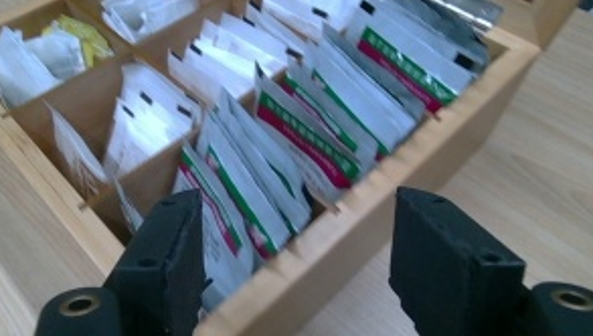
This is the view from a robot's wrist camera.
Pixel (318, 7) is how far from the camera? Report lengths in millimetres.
About 259 mm.
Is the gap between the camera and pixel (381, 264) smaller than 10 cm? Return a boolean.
false
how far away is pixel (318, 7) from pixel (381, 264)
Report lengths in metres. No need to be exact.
I get 0.15 m.
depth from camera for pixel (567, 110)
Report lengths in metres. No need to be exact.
Estimated at 0.32 m.
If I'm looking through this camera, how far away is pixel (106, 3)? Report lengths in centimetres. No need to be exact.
Depth: 27 cm.
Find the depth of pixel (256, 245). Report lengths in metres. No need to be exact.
Close to 0.16 m.
